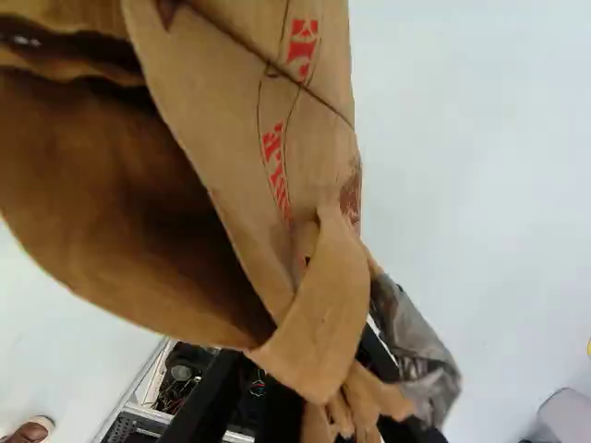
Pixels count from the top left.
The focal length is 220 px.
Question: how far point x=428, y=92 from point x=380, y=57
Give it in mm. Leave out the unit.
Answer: 151

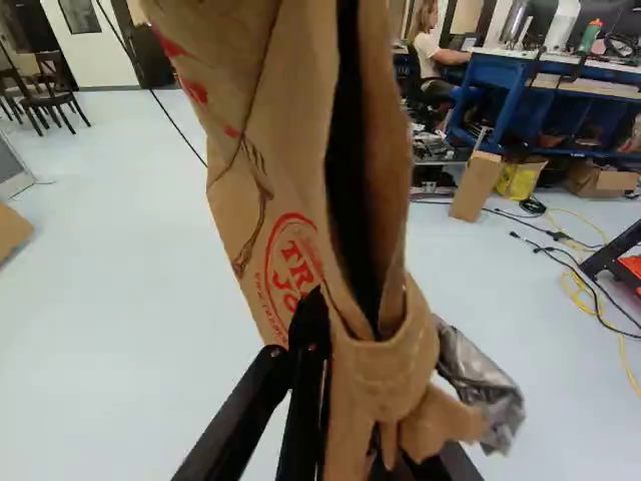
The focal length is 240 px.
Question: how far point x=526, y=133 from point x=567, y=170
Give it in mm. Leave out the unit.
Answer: 1034

